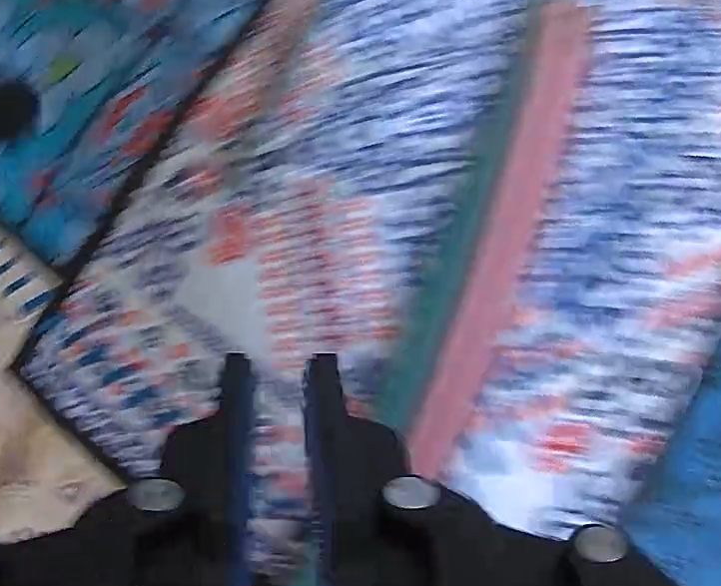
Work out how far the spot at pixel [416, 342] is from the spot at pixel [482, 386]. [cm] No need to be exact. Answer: About 2 centimetres.
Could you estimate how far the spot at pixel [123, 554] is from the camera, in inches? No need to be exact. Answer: About 3 inches.
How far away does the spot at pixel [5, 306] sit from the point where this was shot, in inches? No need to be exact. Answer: About 6 inches.
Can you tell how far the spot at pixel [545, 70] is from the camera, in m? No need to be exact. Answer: About 0.15 metres.
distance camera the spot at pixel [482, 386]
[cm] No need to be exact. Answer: About 14 centimetres.
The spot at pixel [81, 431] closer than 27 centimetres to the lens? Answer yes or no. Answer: Yes.
